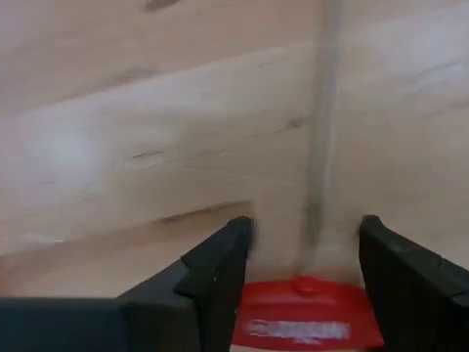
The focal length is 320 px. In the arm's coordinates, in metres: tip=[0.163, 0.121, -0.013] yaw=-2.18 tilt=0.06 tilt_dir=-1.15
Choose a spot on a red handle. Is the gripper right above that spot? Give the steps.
Red handle: pixel (303, 312)
Where the gripper would land: (304, 233)
Offset right in the image ≈ -0.002 m
Offset up in the image ≈ -0.022 m
Image right, in the arm's axes = (cos(yaw), sin(yaw)) = (cos(-2.18), sin(-2.18)) = (-0.572, -0.820)
Image up, in the arm's axes = (-sin(yaw), cos(yaw)) = (0.820, -0.572)
Move = offset right × image right + offset up × image up = -0.002 × (-0.572, -0.820) + (-0.022) × (0.820, -0.572) = (-0.017, 0.014) m
New position = tip + move = (0.163, 0.121) + (-0.017, 0.014) = (0.146, 0.135) m
Length of the move = √((-0.017)² + 0.014²) = 0.022 m
Lined up (within 0.02 m)? 0.022 ≥ 0.02, so no
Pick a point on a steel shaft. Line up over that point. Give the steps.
Steel shaft: pixel (319, 147)
Where the gripper would land: (304, 233)
Offset right in the image ≈ 0.003 m
Offset up in the image ≈ 0.032 m
Image right, in the arm's axes = (cos(yaw), sin(yaw)) = (cos(-2.18), sin(-2.18)) = (-0.572, -0.820)
Image up, in the arm's axes = (-sin(yaw), cos(yaw)) = (0.820, -0.572)
Move = offset right × image right + offset up × image up = 0.003 × (-0.572, -0.820) + 0.032 × (0.820, -0.572) = (0.025, -0.021) m
New position = tip + move = (0.163, 0.121) + (0.025, -0.021) = (0.188, 0.100) m
Length of the move = √(0.025² + (-0.021)²) = 0.033 m
Lined up before the move (within 0.02 m)? 0.033 ≥ 0.02, so no
